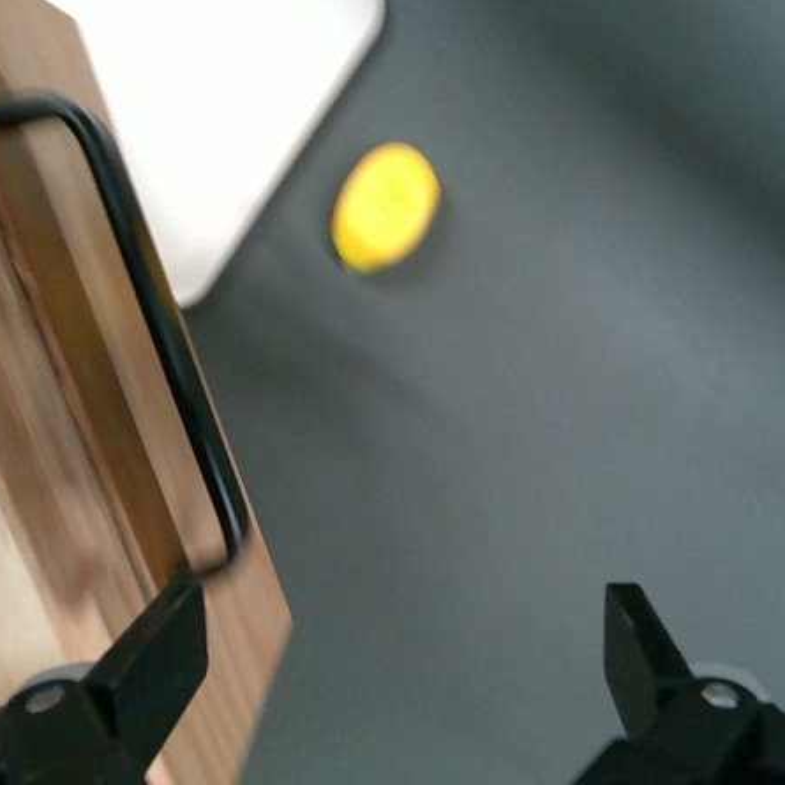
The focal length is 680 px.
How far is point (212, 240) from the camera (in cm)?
46.9
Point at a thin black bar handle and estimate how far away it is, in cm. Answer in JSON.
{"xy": [6, 113], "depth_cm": 18.3}
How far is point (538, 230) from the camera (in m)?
0.472
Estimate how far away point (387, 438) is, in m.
0.501
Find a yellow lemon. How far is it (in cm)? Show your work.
Pixel: (387, 203)
Endpoints: (354, 269), (414, 149)
Apparent size = sqrt((414 - 354)**2 + (269 - 149)**2) = 134 px
Physical size ~ 8.6 cm
Depth = focal length * physical size / apparent size = 680 * 8.6 / 134 = 43.6 cm
